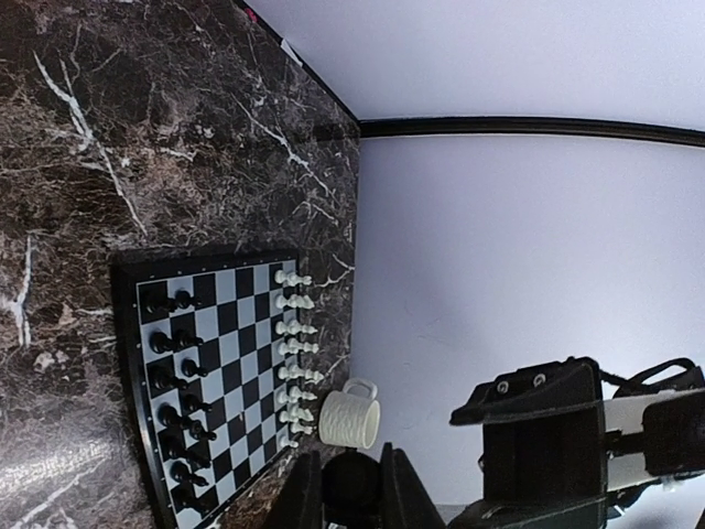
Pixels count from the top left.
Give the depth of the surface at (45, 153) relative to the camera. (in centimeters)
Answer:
18.9 cm.
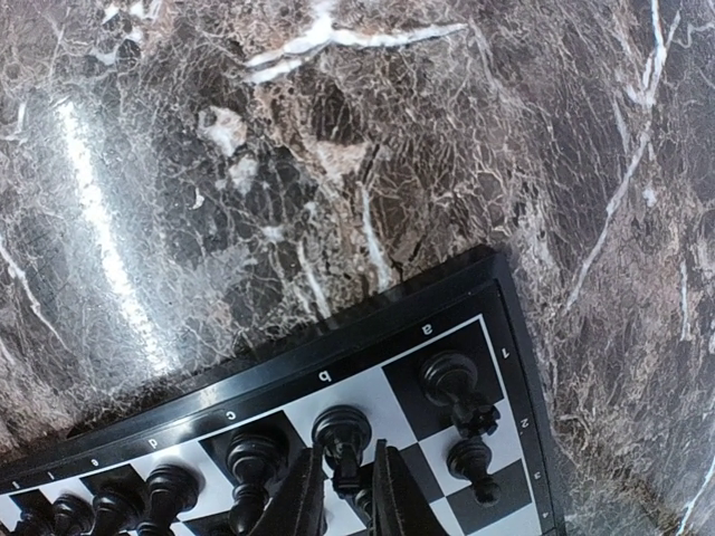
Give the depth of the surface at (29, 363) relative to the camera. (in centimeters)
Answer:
11.5 cm.
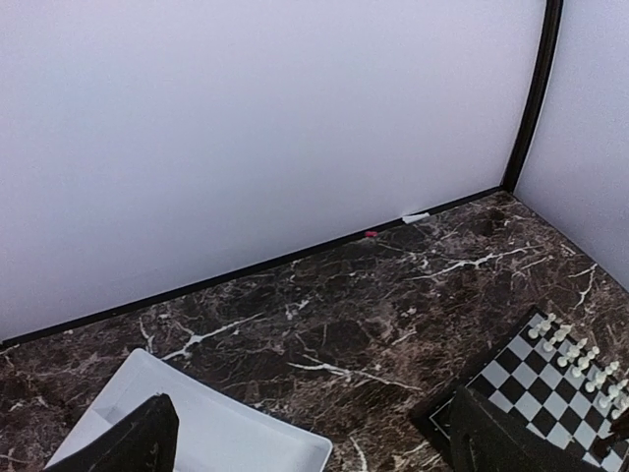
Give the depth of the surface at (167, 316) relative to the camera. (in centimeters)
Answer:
45.8 cm.
